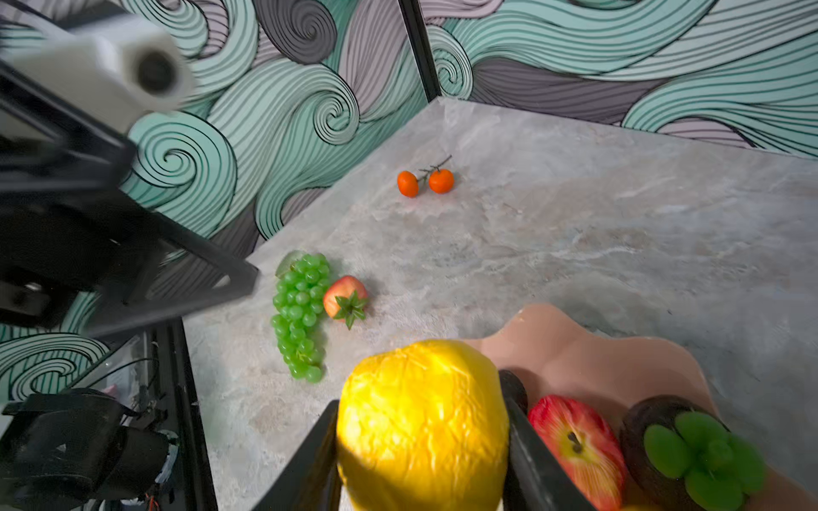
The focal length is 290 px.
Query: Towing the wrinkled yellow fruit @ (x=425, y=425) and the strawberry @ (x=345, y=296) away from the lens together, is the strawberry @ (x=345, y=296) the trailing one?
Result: no
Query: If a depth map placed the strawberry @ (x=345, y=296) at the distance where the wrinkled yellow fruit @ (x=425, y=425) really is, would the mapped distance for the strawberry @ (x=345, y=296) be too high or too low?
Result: too low
